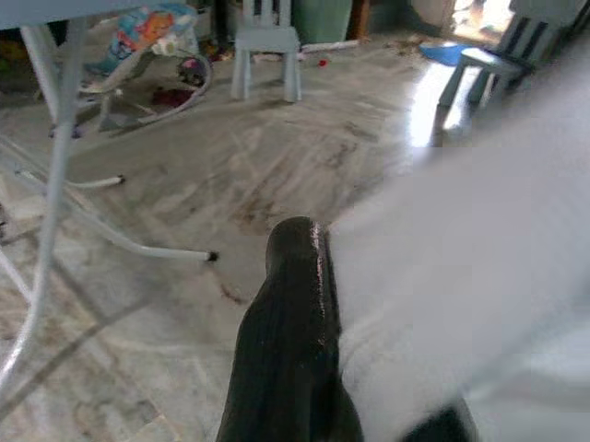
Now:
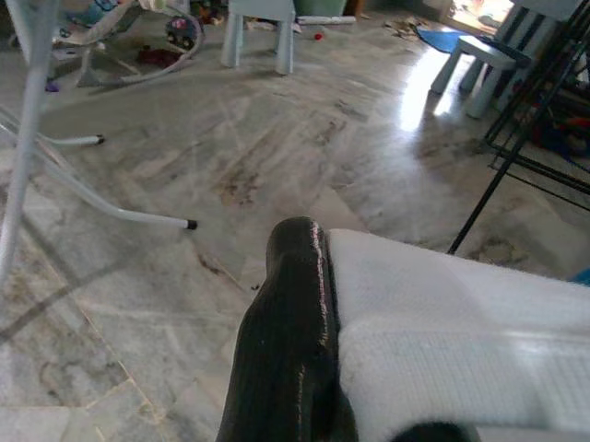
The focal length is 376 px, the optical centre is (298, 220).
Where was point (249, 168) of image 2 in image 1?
[265, 196]
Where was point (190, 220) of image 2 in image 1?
[211, 252]
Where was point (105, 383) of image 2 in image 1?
[137, 421]
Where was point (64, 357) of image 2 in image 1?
[97, 396]
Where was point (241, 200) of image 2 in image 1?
[259, 228]
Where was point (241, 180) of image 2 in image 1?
[258, 208]
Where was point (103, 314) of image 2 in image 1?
[132, 351]
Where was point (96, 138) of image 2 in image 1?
[117, 178]
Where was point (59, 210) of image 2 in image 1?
[85, 251]
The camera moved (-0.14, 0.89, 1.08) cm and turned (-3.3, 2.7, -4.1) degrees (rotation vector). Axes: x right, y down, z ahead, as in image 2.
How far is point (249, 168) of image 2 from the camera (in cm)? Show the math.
In image 1: (265, 196)
Lens distortion: small
Corrected for the turn = (265, 196) rotated by (3.3, -2.7, 4.1) degrees = (249, 171)
Shift in y = 171 − 168 = 3 px, too small to triangulate
Depth ≈ 125.4 cm
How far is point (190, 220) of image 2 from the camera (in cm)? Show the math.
In image 1: (211, 252)
Lens distortion: small
Corrected for the turn = (211, 252) rotated by (3.3, -2.7, 4.1) degrees = (191, 224)
Shift in y = 224 − 220 = 4 px, too small to triangulate
Depth ≈ 101.7 cm
